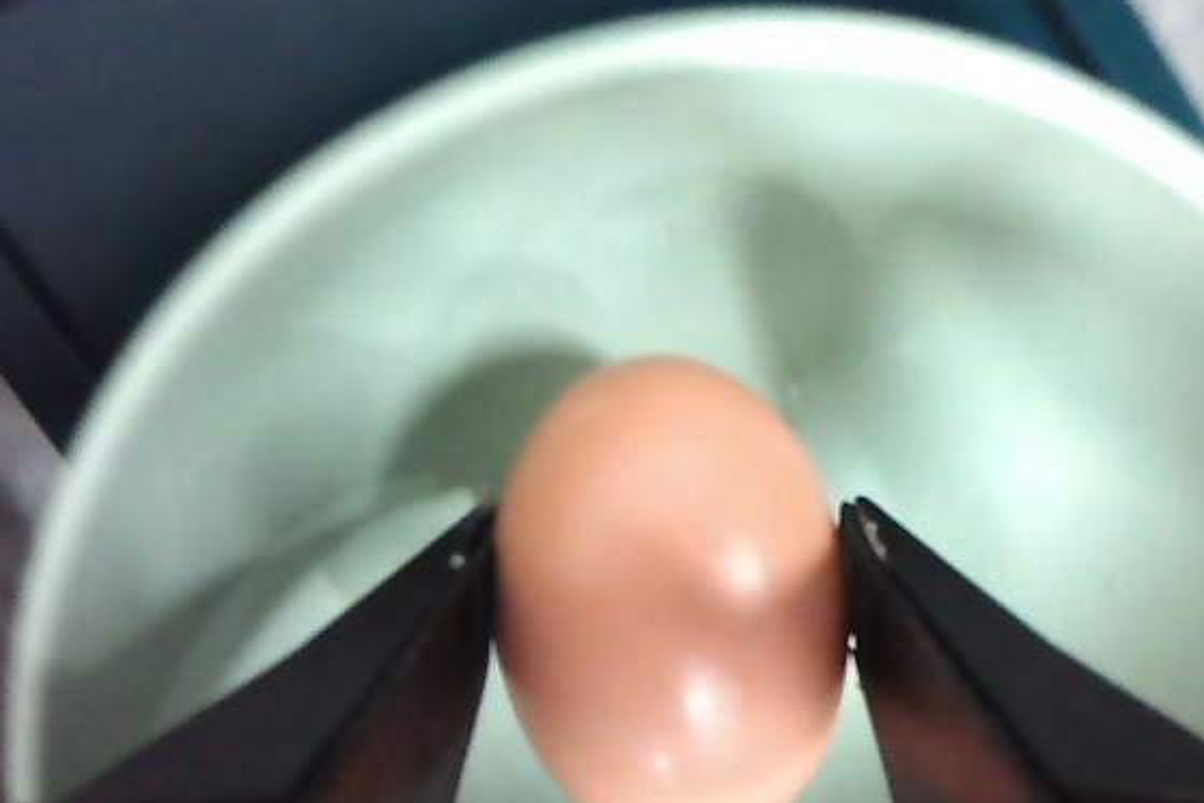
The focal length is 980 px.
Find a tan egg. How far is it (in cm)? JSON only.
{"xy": [670, 603], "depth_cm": 10.2}
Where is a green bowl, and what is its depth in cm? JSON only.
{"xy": [1034, 330], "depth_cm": 12.5}
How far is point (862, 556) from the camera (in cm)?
11.1
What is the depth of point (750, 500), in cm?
10.6
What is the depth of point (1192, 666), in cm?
11.4
